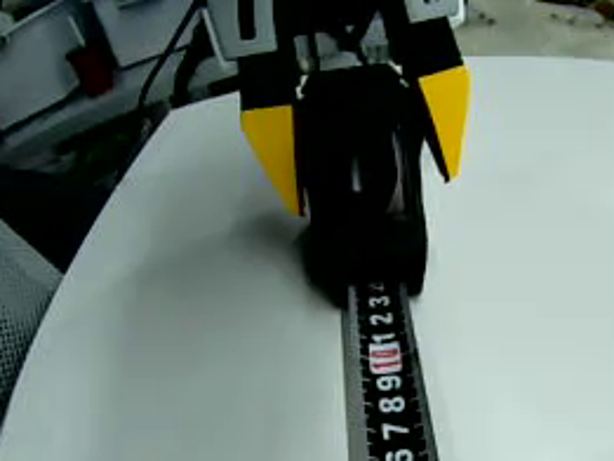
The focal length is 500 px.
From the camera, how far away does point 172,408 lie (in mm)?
182

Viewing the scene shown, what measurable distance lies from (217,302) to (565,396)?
0.513ft

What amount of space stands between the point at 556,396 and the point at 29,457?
21.6 centimetres

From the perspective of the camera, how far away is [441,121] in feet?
0.635

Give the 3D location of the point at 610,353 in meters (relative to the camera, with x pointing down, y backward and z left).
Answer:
(0.041, -0.154, -0.111)

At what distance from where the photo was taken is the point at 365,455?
13.9 cm

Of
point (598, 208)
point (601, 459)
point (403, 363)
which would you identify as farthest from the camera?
point (598, 208)

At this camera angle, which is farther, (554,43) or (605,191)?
(554,43)

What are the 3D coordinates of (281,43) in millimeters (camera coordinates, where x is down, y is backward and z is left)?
(-75, -191, 14)

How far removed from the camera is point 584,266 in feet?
0.636

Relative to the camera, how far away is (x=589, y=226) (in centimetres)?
21.6

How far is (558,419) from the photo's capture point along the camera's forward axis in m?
0.137

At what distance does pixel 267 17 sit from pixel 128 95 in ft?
3.213

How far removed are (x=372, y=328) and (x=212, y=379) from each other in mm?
67

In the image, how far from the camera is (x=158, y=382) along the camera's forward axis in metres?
0.196

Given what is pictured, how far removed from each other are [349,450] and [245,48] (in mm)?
154

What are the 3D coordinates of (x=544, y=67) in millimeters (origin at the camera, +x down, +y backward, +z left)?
(-171, -427, -212)

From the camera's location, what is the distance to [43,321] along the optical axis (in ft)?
0.864

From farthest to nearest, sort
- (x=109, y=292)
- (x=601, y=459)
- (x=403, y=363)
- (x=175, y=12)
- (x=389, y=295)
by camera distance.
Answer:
(x=175, y=12), (x=109, y=292), (x=389, y=295), (x=403, y=363), (x=601, y=459)

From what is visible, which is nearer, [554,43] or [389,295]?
[389,295]

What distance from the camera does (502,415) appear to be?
0.144m

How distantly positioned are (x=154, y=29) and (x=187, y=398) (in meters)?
1.160

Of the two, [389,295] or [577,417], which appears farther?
[389,295]
